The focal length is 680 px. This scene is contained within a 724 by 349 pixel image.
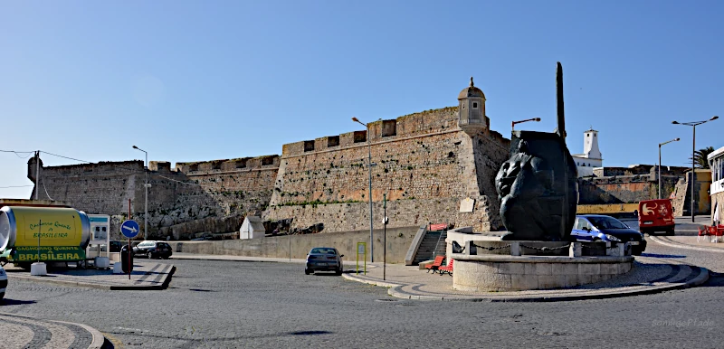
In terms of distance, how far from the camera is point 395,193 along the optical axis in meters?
43.9

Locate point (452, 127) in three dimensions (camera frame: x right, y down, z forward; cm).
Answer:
(550, -287, 4100)

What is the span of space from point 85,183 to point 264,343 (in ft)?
204

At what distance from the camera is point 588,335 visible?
8656 mm

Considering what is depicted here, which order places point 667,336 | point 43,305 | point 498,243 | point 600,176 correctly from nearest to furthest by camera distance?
1. point 667,336
2. point 43,305
3. point 498,243
4. point 600,176

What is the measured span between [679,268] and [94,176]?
58.4m

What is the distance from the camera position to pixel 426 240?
1242 inches

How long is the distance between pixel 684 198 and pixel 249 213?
118 ft

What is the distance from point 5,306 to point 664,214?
29735mm

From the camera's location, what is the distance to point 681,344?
7.82 m

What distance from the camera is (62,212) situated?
2427 cm

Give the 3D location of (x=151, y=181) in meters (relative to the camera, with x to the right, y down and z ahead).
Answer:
(-19.18, 0.62, 61.84)

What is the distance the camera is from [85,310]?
12570 millimetres

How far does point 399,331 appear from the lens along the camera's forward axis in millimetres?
9508

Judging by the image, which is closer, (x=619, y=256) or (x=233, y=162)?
(x=619, y=256)

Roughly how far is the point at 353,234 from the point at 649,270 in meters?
21.0

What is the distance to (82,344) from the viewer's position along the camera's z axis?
823 centimetres

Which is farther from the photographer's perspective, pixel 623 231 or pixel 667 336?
pixel 623 231

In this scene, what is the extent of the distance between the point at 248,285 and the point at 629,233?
12.2 metres

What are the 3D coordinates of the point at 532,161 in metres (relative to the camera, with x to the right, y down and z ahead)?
(4.17, -0.32, 16.58)

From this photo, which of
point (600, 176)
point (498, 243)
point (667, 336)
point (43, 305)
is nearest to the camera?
point (667, 336)

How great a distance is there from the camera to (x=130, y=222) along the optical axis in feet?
64.8

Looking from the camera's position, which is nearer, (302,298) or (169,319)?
(169,319)
